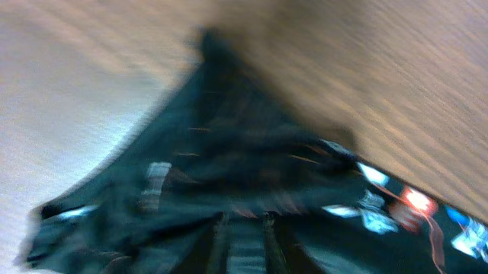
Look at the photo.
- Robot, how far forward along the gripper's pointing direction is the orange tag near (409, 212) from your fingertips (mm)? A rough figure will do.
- approx. 95 millimetres
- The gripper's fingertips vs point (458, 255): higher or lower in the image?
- higher
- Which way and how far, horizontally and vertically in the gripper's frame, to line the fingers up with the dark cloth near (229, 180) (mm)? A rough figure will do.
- left: 12 millimetres, down: 38 millimetres
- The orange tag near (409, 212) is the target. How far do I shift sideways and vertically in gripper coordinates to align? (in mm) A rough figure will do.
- right: 144 millimetres, down: 83 millimetres
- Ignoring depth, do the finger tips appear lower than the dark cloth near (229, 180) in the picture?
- yes
